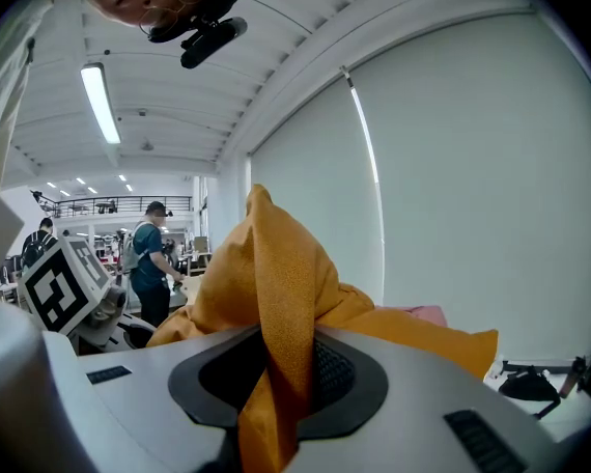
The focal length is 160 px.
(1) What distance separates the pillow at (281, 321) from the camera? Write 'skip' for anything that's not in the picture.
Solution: 3.3 in
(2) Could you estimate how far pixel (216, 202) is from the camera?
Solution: 114.7 in
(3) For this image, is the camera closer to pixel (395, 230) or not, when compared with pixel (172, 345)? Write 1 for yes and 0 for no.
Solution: 0
